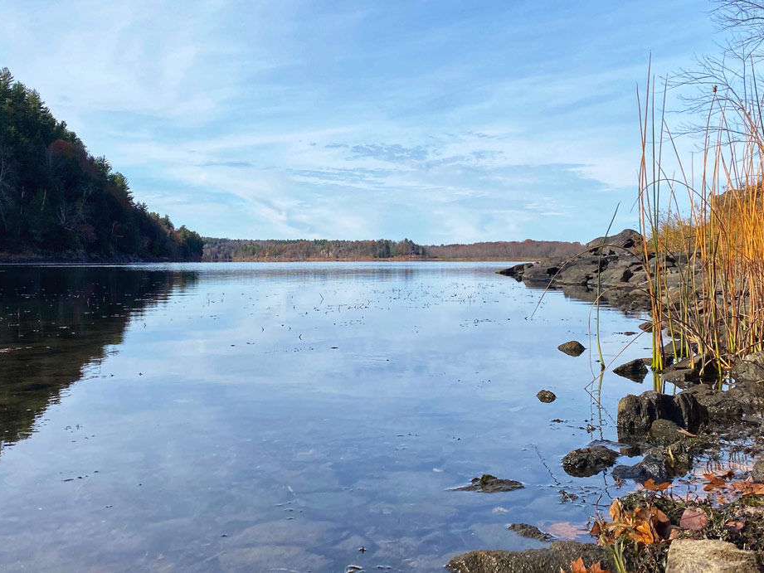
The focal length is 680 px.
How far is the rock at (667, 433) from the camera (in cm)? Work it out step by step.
Endpoints: (647, 435), (683, 435)
True size ≈ 32.4 cm
Size in pixels = 683 − 647 = 36 px
Distance = focal length × true size / size in pixels = 680 × 32.4 / 36 = 612.0 cm
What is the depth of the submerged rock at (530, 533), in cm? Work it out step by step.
Endpoints: (508, 525), (554, 538)
True size ≈ 27.6 cm
Size in pixels = √((554 − 508)² + (538 − 525)²) = 48 px
Distance = focal length × true size / size in pixels = 680 × 27.6 / 48 = 391.0 cm
